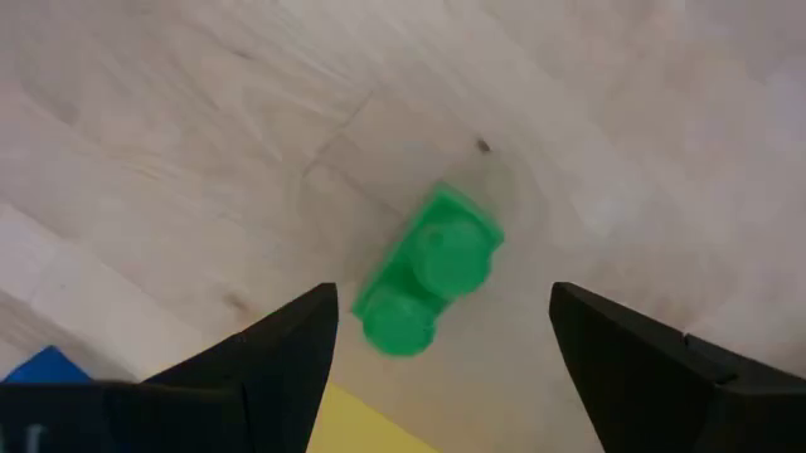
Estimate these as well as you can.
If the screen darkens row by row starting at the bottom, which of the blue block at (48, 369) or the green block at (435, 268) goes dark first? The blue block
In photo terms, if a rope tied to the blue block at (48, 369) is pulled leftwards, does the blue block at (48, 369) move away from the centre or toward the centre? Away from the centre
Listing them left to right as the camera sees them, which should I name first, the green block at (435, 268) or the blue block at (48, 369)? The blue block
